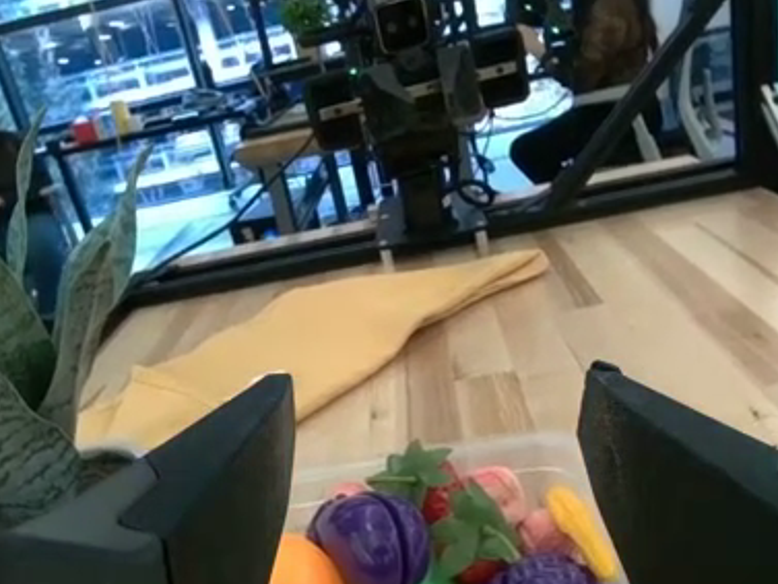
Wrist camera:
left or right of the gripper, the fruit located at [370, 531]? Confirmed: left.
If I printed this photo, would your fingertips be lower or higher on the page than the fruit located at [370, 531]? In the photo, the fingertips appear higher than the fruit located at [370, 531].
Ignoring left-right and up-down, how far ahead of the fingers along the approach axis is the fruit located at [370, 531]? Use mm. Still 99mm.
